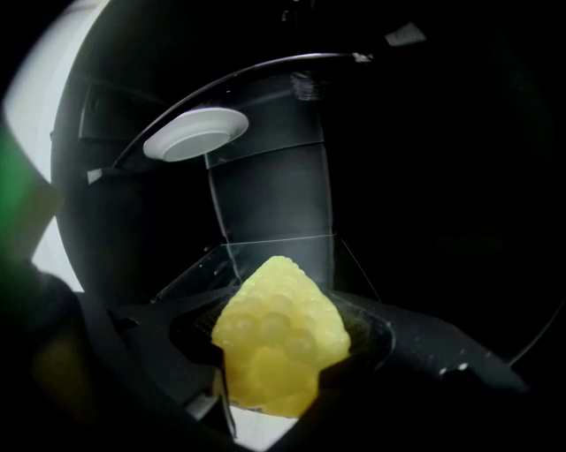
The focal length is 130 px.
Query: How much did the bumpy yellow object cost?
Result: The photo can't tell us what the bumpy yellow object cost.
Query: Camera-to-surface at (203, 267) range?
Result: 268 mm.
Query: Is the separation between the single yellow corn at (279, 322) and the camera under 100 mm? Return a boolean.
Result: True
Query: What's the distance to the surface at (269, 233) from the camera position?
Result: 325 mm.
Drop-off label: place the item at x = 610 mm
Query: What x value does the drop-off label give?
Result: 610 mm
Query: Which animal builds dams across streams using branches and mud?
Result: Beavers build dams across streams using branches and mud.
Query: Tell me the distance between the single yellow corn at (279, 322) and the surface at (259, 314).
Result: 11 mm.
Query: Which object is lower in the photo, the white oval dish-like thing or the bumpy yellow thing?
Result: The bumpy yellow thing is lower in the photo than the white oval dish-like thing.
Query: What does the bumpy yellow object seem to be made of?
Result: Possibly soft plastic or rubber
